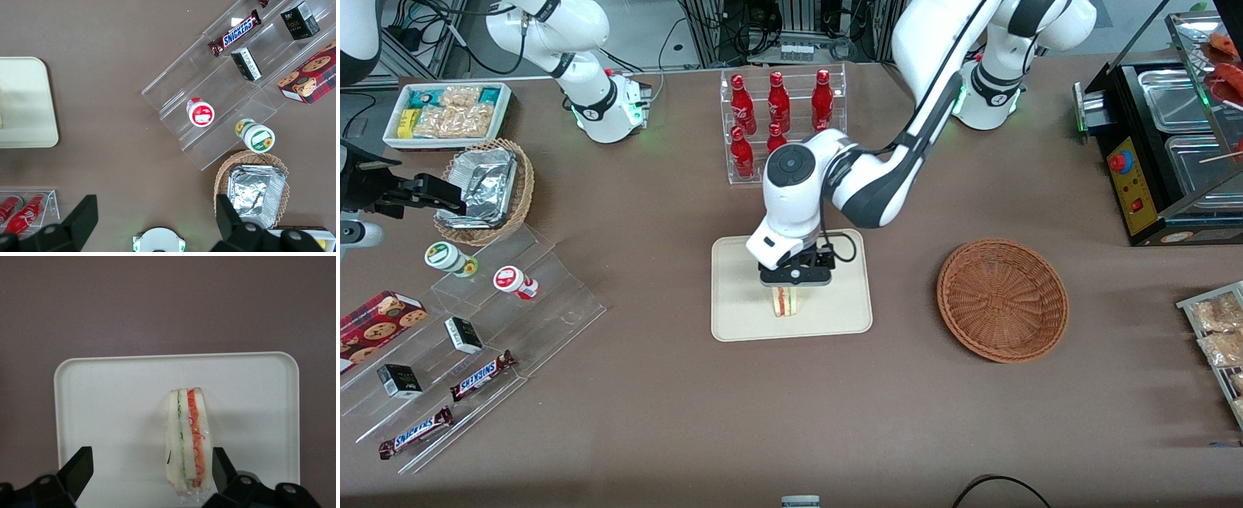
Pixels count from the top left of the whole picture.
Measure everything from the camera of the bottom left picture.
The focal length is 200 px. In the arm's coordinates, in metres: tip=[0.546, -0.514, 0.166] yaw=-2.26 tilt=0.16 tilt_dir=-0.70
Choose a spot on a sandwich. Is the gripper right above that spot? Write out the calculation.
Sandwich: pixel (189, 442)
Spot straight below the gripper: (161, 416)
Gap right in the image ≈ 0.038 m
Gap up in the image ≈ -0.024 m
Image right, in the arm's axes = (cos(yaw), sin(yaw)) = (cos(-2.26), sin(-2.26)) = (-0.636, -0.772)
Image up, in the arm's axes = (-sin(yaw), cos(yaw)) = (0.772, -0.636)
Move = gap right × image right + gap up × image up = 0.038 × (-0.636, -0.772) + (-0.024) × (0.772, -0.636) = (-0.043, -0.014) m
Target = tip + move = (0.546, -0.514) + (-0.043, -0.014) = (0.503, -0.528) m
Distance to move = √((-0.043)² + (-0.014)²) = 0.045 m
Lined up (within 0.02 m)? 0.045 ≥ 0.02, so no
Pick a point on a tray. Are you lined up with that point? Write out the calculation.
Tray: pixel (105, 407)
Spot straight below the gripper: (161, 416)
Gap right in the image ≈ -0.089 m
Gap up in the image ≈ 0.015 m
Image right, in the arm's axes = (cos(yaw), sin(yaw)) = (cos(-2.26), sin(-2.26)) = (-0.636, -0.772)
Image up, in the arm's axes = (-sin(yaw), cos(yaw)) = (0.772, -0.636)
Move = gap right × image right + gap up × image up = -0.089 × (-0.636, -0.772) + 0.015 × (0.772, -0.636) = (0.068, 0.059) m
Target = tip + move = (0.546, -0.514) + (0.068, 0.059) = (0.614, -0.455) m
Distance to move = √(0.068² + 0.059²) = 0.090 m
Lined up (within 0.02 m)? 0.090 ≥ 0.02, so no
